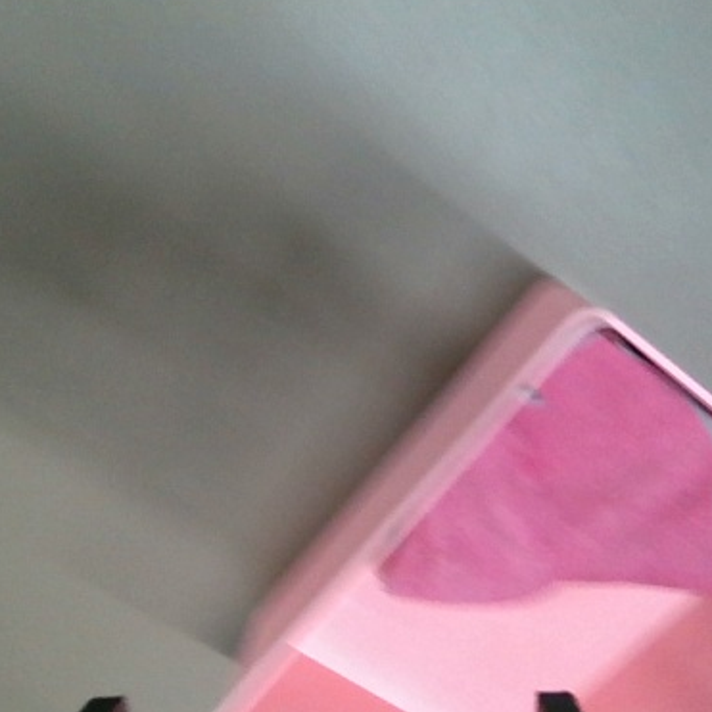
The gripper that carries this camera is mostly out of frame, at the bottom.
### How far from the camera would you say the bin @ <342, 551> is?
397 millimeters

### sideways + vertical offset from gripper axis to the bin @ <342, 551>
10 millimeters left, 28 millimeters down

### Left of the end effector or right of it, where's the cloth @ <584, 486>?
right

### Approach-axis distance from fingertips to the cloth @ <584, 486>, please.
280 millimeters

